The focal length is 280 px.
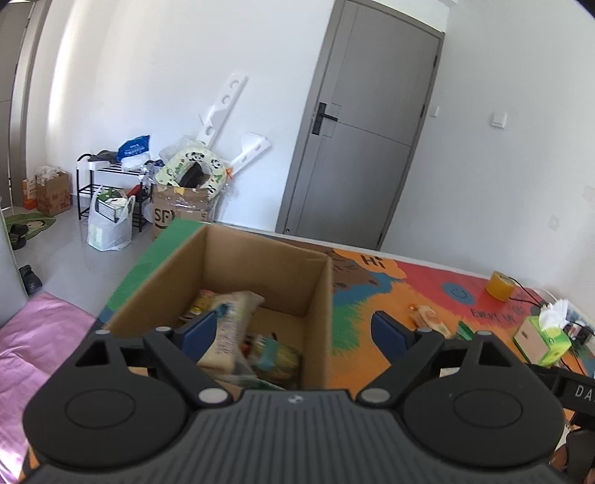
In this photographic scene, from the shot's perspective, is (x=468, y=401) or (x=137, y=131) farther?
(x=137, y=131)

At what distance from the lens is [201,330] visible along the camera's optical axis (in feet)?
0.384

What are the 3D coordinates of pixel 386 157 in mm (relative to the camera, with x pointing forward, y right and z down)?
(1855, 671, -666)

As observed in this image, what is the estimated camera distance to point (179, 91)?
60.65 inches

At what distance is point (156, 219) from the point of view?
162.5 centimetres

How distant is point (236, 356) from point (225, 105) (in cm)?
174.6

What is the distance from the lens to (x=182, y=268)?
26.2cm

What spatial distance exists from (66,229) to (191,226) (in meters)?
1.813

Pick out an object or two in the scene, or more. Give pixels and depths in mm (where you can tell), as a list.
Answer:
- green tissue box (544, 338)
- grey door (362, 145): 1810 mm

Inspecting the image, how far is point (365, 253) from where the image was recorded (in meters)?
0.605

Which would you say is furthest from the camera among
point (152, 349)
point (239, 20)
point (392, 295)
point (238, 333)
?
point (239, 20)

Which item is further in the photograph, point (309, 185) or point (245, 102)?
point (309, 185)

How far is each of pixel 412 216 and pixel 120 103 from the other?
7.381 feet

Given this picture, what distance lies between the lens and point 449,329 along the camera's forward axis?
1.340 feet

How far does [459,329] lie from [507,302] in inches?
14.59

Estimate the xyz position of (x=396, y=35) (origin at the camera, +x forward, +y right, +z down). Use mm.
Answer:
(1422, 718, -1502)

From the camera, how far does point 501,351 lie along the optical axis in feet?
0.237

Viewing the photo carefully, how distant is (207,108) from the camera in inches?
63.64
